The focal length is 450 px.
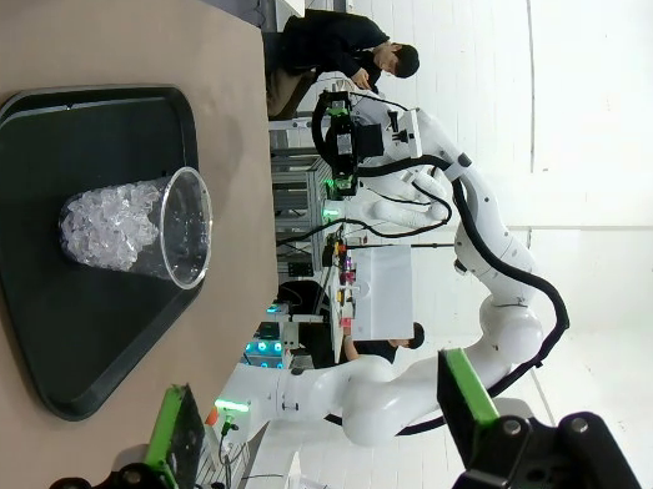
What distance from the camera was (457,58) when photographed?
3.63 m

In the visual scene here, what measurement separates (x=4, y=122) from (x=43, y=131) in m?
0.04

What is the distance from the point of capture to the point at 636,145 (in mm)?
3553

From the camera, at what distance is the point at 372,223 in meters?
2.66

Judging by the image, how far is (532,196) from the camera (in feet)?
12.84

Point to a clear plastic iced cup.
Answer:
[139,230]

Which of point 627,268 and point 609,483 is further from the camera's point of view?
point 627,268

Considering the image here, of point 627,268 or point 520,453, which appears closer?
point 520,453

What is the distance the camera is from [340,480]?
283.6cm

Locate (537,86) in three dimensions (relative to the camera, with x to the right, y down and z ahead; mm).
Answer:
(1905, -1428, 3591)

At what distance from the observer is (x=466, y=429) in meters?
0.12

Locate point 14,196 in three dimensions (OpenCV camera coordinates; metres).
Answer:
(-0.223, -0.036, 0.267)

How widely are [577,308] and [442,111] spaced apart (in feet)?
7.98

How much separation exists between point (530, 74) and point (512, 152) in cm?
74.7

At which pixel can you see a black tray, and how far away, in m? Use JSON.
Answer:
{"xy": [89, 344], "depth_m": 0.358}

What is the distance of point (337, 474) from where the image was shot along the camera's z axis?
288.9 centimetres

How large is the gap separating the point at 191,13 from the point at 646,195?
4.61 metres

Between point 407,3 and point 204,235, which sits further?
point 407,3

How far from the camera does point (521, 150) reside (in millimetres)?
3804
